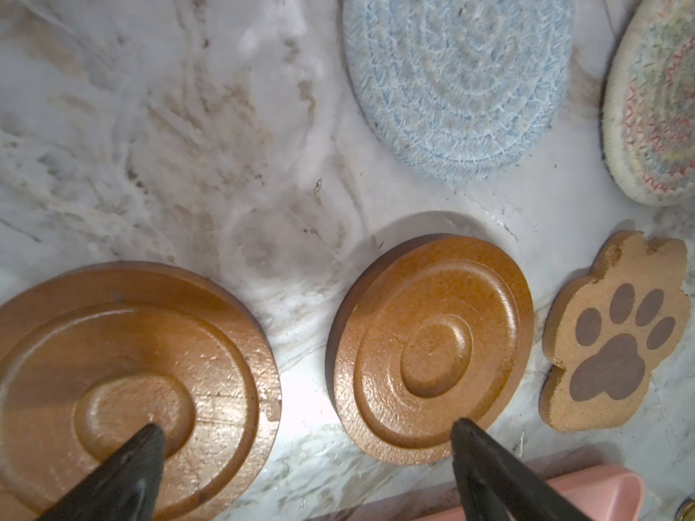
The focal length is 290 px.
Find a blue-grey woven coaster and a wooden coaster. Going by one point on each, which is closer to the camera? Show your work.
Blue-grey woven coaster: pixel (459, 69), depth ≈ 11.8 cm
Wooden coaster: pixel (430, 339), depth ≈ 14.4 cm
Compare the depths: 11.8 < 14.4
Closer to the camera: blue-grey woven coaster
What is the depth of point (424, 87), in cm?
11.5
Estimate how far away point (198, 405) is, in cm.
11.6
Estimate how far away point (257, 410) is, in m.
0.12
